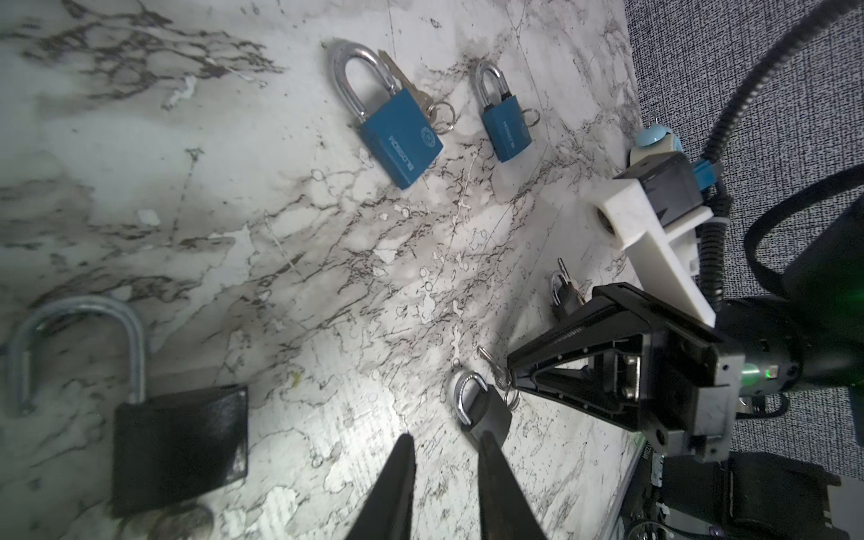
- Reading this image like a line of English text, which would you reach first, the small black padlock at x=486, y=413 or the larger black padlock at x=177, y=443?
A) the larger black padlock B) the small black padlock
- A)
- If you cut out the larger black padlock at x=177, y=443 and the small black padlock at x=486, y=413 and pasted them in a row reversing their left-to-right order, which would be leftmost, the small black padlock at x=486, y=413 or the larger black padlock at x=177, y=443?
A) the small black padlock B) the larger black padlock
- A)
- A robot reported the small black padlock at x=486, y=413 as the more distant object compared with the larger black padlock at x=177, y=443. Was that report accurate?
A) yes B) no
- A)
